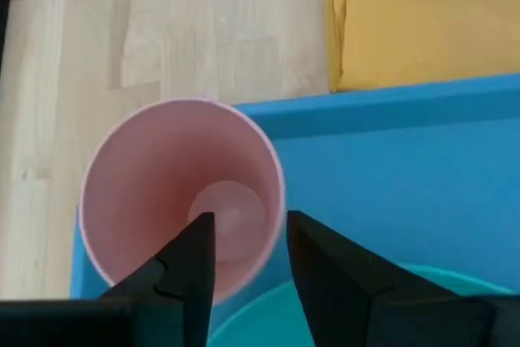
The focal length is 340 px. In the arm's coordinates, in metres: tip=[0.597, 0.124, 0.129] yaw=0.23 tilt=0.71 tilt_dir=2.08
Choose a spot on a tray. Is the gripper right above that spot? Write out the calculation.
Tray: pixel (416, 160)
Spot straight below the gripper: (274, 249)
Gap right in the image: about 0.088 m
Gap up in the image: about 0.050 m
Image right, in the arm's axes = (cos(yaw), sin(yaw)) = (cos(0.23), sin(0.23)) = (0.974, 0.228)
Image up, in the arm's axes = (-sin(yaw), cos(yaw)) = (-0.228, 0.974)
Move = gap right * image right + gap up * image up = 0.088 * (0.974, 0.228) + 0.050 * (-0.228, 0.974) = (0.074, 0.069) m
New position = tip + move = (0.597, 0.124) + (0.074, 0.069) = (0.671, 0.193) m
Length of the move = sqrt(0.074^2 + 0.069^2) = 0.101 m
Lined up (within 0.02 m)? 0.101 >= 0.02, so no
